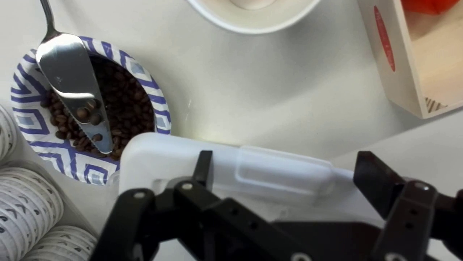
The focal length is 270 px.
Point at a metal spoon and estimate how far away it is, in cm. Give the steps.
Pixel: (62, 56)
Edges: (53, 89), (91, 66)
Size in pixels = sqrt((91 - 53)^2 + (89 - 66)^2) = 44 px
Real size: about 3.9 cm
Distance = focal length * real size / size in pixels = 270 * 3.9 / 44 = 23.9 cm
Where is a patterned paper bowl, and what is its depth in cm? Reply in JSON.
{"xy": [89, 169], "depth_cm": 27.6}
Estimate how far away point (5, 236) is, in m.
0.251
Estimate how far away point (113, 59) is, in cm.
22.5
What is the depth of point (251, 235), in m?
0.080
